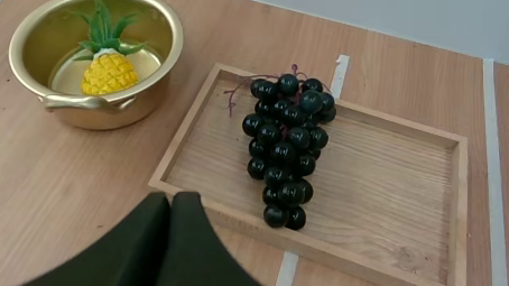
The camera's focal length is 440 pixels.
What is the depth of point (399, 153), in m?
0.420
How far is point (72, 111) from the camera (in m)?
0.402
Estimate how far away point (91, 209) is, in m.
0.384
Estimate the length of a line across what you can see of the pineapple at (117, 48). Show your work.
Real size ~ 6.7 cm
Edges: (81, 46), (139, 50)
Apparent size = sqrt((139 - 81)**2 + (50 - 46)**2) = 58 px
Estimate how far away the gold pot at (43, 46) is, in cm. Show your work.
Real size ~ 16.0 cm
Edges: (54, 0), (154, 108)
Apparent size = sqrt((154 - 54)**2 + (108 - 0)**2) = 147 px
Depth = focal length * real size / apparent size = 440 * 16.0 / 147 = 47.9 cm
